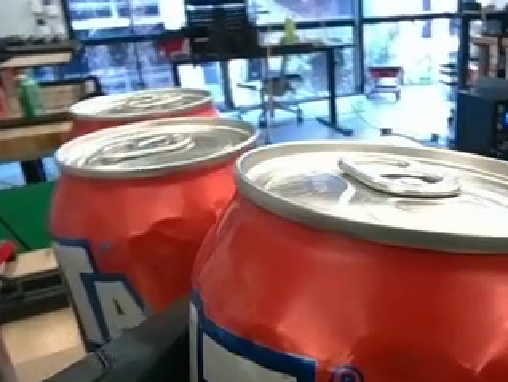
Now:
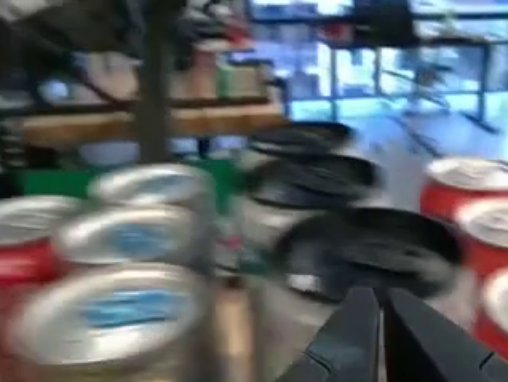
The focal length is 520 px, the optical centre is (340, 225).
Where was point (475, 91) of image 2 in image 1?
[326, 97]
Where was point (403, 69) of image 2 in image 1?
[251, 80]
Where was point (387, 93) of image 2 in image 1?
[239, 106]
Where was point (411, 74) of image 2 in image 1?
[259, 84]
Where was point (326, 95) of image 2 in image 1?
hidden
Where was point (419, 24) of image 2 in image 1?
[264, 36]
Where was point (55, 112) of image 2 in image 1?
out of view
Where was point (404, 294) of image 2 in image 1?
on the gripper
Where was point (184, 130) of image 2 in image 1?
out of view
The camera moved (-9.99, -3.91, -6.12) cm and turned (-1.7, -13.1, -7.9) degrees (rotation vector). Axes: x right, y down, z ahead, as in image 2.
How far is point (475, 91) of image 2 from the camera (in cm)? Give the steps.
Match in image 1: (326, 97)
Lens distortion: small
Corrected for the turn = (326, 97) rotated by (1.7, 13.1, 7.9) degrees = (466, 85)
Parallax in x = 466 - 475 = -9 px, too small to triangulate
Depth by eye ≈ 433.4 cm
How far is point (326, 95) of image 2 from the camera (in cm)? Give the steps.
Match in image 1: hidden, so can't triangulate
Depth by eye ≈ 404.5 cm
